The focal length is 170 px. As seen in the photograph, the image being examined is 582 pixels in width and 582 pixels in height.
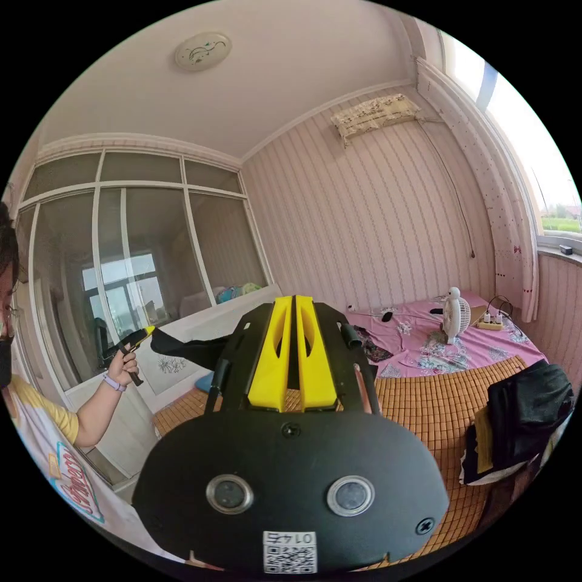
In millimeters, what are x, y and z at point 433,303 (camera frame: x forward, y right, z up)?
(1289, 1363, -68)

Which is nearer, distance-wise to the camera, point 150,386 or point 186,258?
point 150,386

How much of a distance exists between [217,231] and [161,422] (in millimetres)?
1894

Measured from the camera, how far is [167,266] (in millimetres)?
1304

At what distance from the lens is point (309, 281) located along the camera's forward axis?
2.082 meters

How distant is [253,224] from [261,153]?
1.027 m

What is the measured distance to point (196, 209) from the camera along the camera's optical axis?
155.4cm

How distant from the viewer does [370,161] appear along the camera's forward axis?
4.319ft

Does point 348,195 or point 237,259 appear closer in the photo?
point 348,195

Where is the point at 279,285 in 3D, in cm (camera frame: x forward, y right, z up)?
(231.1, -15.4, 15.1)

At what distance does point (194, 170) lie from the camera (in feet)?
4.778

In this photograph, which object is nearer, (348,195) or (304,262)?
(348,195)

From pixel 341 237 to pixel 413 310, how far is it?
1.055 meters

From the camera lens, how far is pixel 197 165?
148.3 cm

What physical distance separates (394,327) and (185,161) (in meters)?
2.710

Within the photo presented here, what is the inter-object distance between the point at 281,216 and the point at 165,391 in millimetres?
2156

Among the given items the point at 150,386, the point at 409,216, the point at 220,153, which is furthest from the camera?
the point at 220,153

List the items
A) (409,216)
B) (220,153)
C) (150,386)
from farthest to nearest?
(220,153) > (409,216) > (150,386)

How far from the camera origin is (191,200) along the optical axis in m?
1.489

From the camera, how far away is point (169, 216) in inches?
51.51

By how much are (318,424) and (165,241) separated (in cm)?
181.4

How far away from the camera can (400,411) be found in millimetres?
512

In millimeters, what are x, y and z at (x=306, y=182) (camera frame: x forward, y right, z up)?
(1698, 178, 1304)
